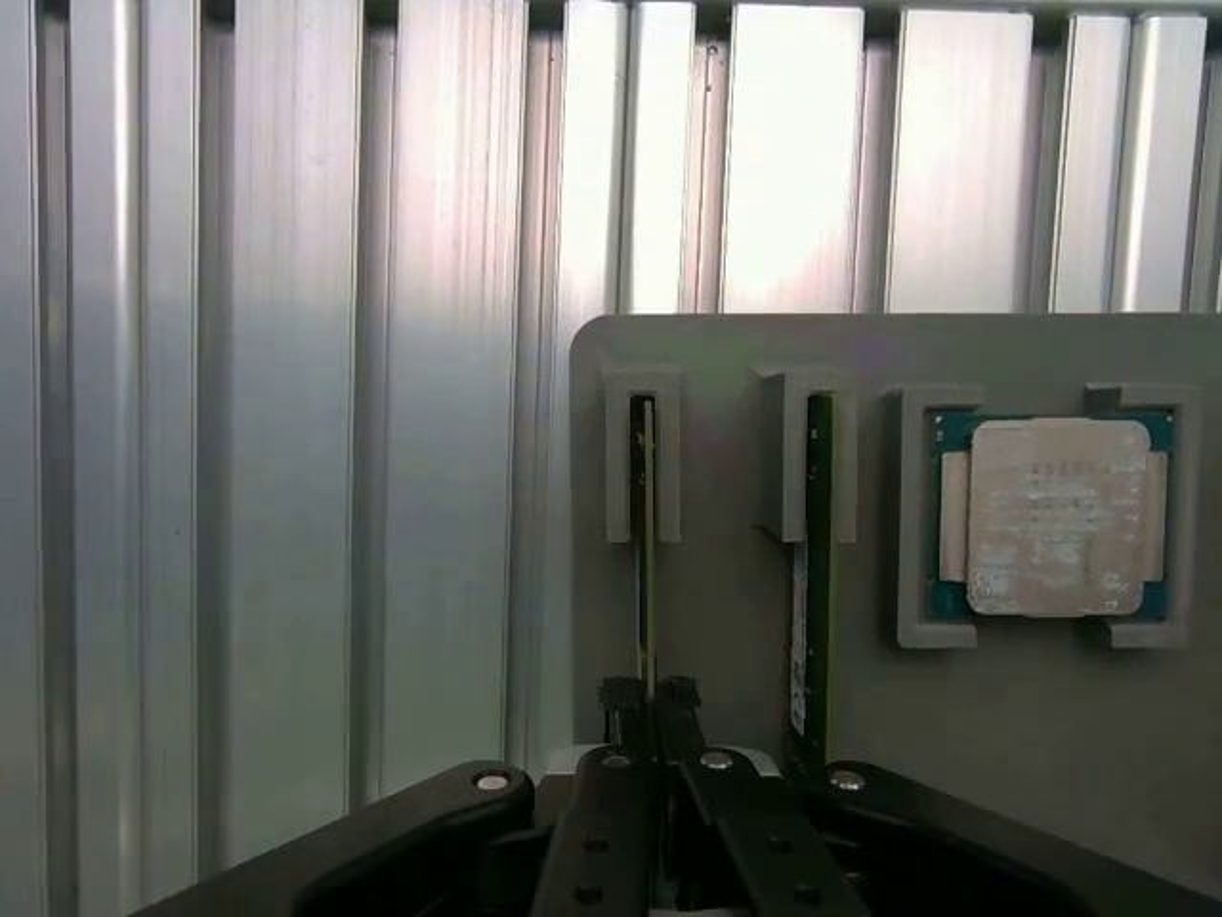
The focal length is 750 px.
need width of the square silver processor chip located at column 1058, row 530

That'd be about 0.038 m.

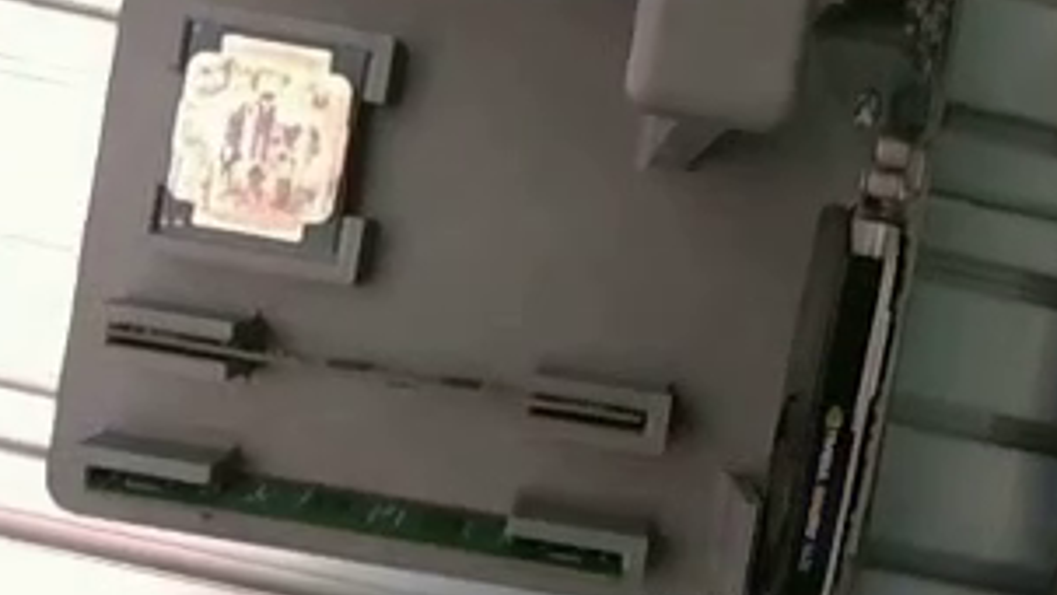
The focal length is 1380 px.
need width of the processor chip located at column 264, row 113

That'd be about 0.042 m.

